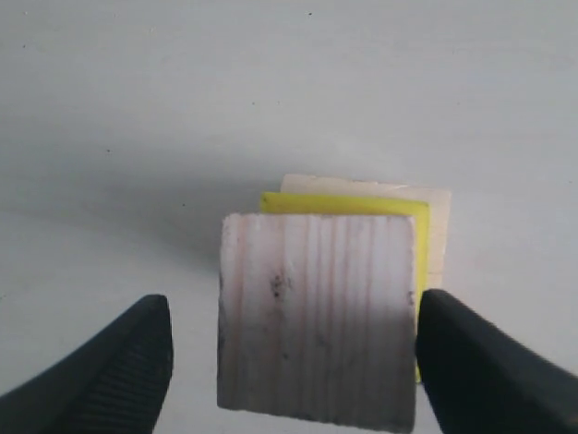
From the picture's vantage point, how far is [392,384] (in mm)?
105

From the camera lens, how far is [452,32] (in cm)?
27.5

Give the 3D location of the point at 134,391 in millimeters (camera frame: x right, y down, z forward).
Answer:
(-32, 36, 96)

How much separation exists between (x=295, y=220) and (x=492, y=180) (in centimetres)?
19.9

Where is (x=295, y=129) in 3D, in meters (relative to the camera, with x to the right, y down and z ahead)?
(0.005, -0.059, 0.305)

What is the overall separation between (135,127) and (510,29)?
0.260 metres

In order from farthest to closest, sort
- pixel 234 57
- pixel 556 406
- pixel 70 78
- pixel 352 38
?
pixel 70 78 > pixel 234 57 > pixel 352 38 > pixel 556 406

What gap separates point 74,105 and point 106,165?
0.185 feet

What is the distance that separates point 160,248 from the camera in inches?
13.22

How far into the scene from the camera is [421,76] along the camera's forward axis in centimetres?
28.1

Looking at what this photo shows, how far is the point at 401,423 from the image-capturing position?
103mm

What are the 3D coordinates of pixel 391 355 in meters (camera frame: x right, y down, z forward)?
(0.023, 0.031, 0.105)

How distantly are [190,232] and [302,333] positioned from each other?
230mm

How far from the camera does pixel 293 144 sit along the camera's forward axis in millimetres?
306

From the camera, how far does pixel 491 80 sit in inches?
10.63

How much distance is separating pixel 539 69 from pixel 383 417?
23.9 cm

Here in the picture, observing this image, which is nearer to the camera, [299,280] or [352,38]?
[299,280]

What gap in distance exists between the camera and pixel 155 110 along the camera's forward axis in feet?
1.100

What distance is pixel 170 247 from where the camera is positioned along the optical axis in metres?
0.334

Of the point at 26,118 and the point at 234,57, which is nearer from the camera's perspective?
the point at 234,57

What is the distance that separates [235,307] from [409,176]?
19.6cm

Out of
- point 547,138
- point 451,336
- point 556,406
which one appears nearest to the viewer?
point 556,406

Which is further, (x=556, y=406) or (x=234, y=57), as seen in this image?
(x=234, y=57)
